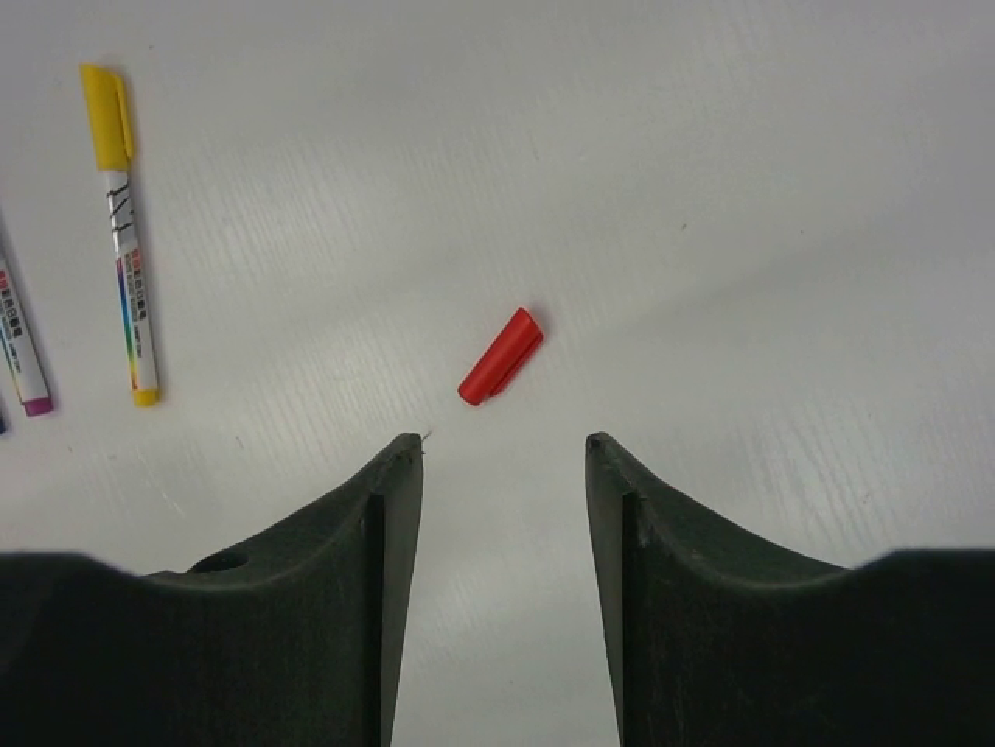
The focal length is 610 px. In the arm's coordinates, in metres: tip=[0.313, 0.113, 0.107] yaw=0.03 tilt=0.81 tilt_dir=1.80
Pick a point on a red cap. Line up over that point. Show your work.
Red cap: at (520, 338)
Going straight down, the gripper lands at: (553, 398)
Offset right in the image ≈ -0.011 m
Offset up in the image ≈ 0.024 m
Image right, in the arm's axes = (cos(yaw), sin(yaw)) = (cos(0.03), sin(0.03)) = (1.000, 0.030)
Image up, in the arm's axes = (-sin(yaw), cos(yaw)) = (-0.030, 1.000)
Move = offset right × image right + offset up × image up = -0.011 × (1.000, 0.030) + 0.024 × (-0.030, 1.000) = (-0.012, 0.024) m
Goal = tip + move = (0.313, 0.113) + (-0.012, 0.024) = (0.301, 0.137) m
Distance to move = √((-0.012)² + 0.024²) = 0.027 m
Lined up before the move (within 0.02 m)? 0.027 ≥ 0.02, so no
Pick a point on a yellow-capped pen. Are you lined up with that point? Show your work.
Yellow-capped pen: at (104, 92)
Going straight down, the gripper lands at: (553, 398)
Offset right in the image ≈ -0.182 m
Offset up in the image ≈ 0.124 m
Image right, in the arm's axes = (cos(yaw), sin(yaw)) = (cos(0.03), sin(0.03)) = (1.000, 0.030)
Image up, in the arm's axes = (-sin(yaw), cos(yaw)) = (-0.030, 1.000)
Move = offset right × image right + offset up × image up = -0.182 × (1.000, 0.030) + 0.124 × (-0.030, 1.000) = (-0.186, 0.119) m
Goal = tip + move = (0.313, 0.113) + (-0.186, 0.119) = (0.127, 0.232) m
Distance to move = √((-0.186)² + 0.119²) = 0.221 m
Lined up (within 0.02 m)? 0.221 ≥ 0.02, so no
